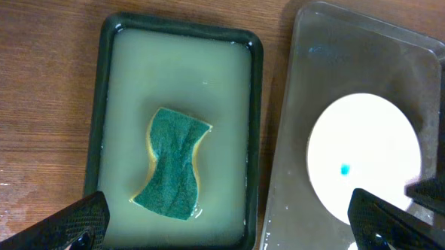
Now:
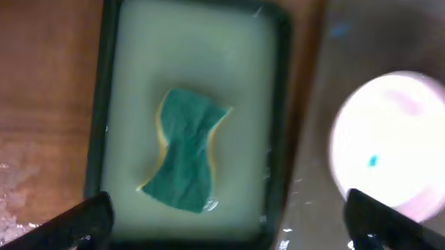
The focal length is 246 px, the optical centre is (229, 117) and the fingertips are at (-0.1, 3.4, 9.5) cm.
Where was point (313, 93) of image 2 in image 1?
[287, 109]
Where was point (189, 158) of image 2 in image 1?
[176, 171]
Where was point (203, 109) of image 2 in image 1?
[187, 126]
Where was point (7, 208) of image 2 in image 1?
[7, 223]
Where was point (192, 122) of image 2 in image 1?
[178, 138]
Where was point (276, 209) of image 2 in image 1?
[255, 213]
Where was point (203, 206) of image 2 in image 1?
[190, 213]
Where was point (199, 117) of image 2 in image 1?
[184, 133]
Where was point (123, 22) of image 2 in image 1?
[117, 51]
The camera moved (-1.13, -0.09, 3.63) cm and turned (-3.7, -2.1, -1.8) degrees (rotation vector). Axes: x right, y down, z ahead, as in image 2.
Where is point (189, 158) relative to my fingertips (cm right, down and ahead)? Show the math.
Same point in image 1: (176, 171)
Lens distortion: small
With the camera's turn undone = (176, 171) rotated by (3.7, 2.1, 1.8) degrees = (185, 153)
Shift in y = 153 - 158 = -5 px, too small to triangulate
Depth ≈ 24.7 cm
Right of the camera = (x - centre x) × depth / focal length = (189 - 229) × 24.7 / 246 = -4.0 cm
Down from the camera = (y - centre y) × depth / focal length = (158 - 117) × 24.7 / 246 = 4.1 cm
Offset = (right, down, depth) - fingertips = (-4.0, 4.1, 24.7) - (-0.1, 3.4, 9.5) = (-3.9, 0.7, 15.2) cm
Between the fingers? no
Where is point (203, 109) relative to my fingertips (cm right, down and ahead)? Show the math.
Same point in image 1: (187, 126)
Lens distortion: small
With the camera's turn undone = (187, 126) rotated by (3.7, 2.1, 1.8) degrees = (196, 109)
Shift in x = 196 - 203 = -7 px, too small to triangulate
Depth ≈ 24.9 cm
Right of the camera = (x - centre x) × depth / focal length = (203 - 229) × 24.9 / 246 = -2.6 cm
Down from the camera = (y - centre y) × depth / focal length = (109 - 117) × 24.9 / 246 = -0.8 cm
Offset = (right, down, depth) - fingertips = (-2.6, -0.8, 24.9) - (-0.1, 3.4, 9.5) = (-2.5, -4.2, 15.4) cm
Between the fingers? no
